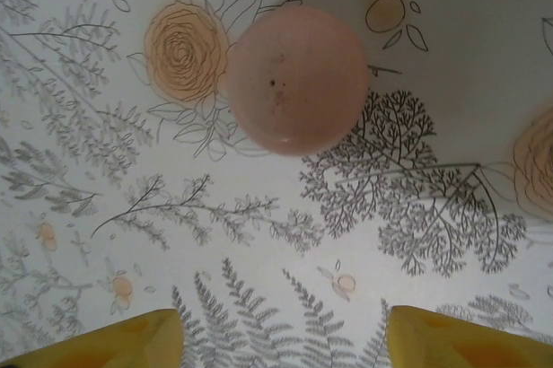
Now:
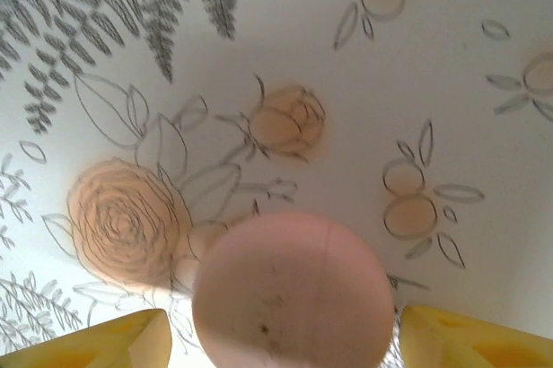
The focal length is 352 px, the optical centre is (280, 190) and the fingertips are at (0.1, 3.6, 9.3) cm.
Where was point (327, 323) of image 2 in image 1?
[313, 71]
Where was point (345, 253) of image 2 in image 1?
[327, 23]
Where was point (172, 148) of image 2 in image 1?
out of view
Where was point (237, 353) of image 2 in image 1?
[255, 107]
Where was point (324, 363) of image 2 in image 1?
[313, 102]
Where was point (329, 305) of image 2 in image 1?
[314, 57]
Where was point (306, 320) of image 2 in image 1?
[300, 70]
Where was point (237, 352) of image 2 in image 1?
[255, 106]
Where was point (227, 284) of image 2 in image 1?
[249, 56]
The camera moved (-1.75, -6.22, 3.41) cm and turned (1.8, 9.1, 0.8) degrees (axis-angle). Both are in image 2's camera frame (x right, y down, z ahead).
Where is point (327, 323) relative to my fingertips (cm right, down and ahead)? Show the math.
Same point in image 1: (313, 71)
Lens distortion: small
With the camera's turn undone = (313, 71) rotated by (-1.8, -9.1, -0.8) degrees = (255, 83)
Disparity in y = 83 − 323 = -240 px
Pixels from centre = 83 − 190 = -107 px
Depth = (focal length × move down − pixels from centre × move ahead) / disparity = (352 × (-6.22) − (-107) × 3.41) / (-240) = (-2189.44 − (-364.87)) / (-240) = -1824.57 / (-240) = 7.6 cm
Right of the camera = (x − centre x) × depth / focal length = (327 − 280) × 7.6 / 352 = 1.0 cm
Down from the camera = (y − centre y) × depth / focal length = (323 − 190) × 7.6 / 352 = 2.9 cm
From the fingertips = (right, down, depth) − fingertips = (1.0, 2.9, 7.6) − (0.1, 3.6, 9.3) = (0.9, -0.7, -1.7) cm
Is that point where the fingertips would close? maybe
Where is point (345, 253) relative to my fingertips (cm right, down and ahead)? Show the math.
Same point in image 1: (327, 23)
Lens distortion: small
With the camera's turn undone = (327, 23) rotated by (-1.8, -9.1, -0.8) degrees = (268, 37)
Disparity in y = 37 − 253 = -216 px
Pixels from centre = 37 − 190 = -153 px
Depth = (focal length × move down − pixels from centre × move ahead) / disparity = (352 × (-6.22) − (-153) × 3.41) / (-216) = (-2189.44 − (-521.73)) / (-216) = -1667.71 / (-216) = 7.7 cm
Right of the camera = (x − centre x) × depth / focal length = (345 − 280) × 7.7 / 352 = 1.4 cm
Down from the camera = (y − centre y) × depth / focal length = (253 − 190) × 7.7 / 352 = 1.4 cm
From the fingertips = (right, down, depth) − fingertips = (1.4, 1.4, 7.7) − (0.1, 3.6, 9.3) = (1.3, -2.2, -1.6) cm
Is that point where the fingertips would close? no
